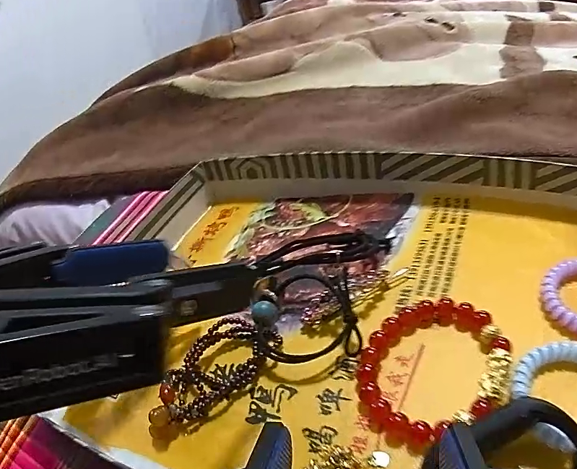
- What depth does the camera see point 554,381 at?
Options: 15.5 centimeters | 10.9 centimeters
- 15.5 centimeters
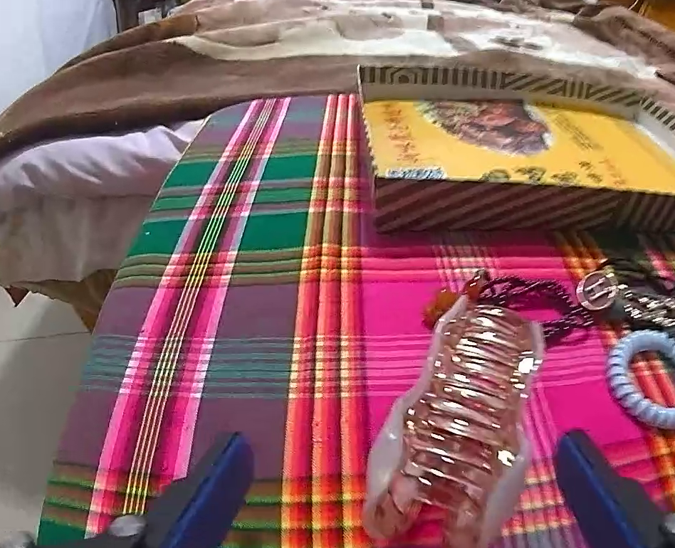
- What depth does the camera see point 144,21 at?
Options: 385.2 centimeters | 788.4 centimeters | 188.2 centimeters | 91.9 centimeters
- 188.2 centimeters
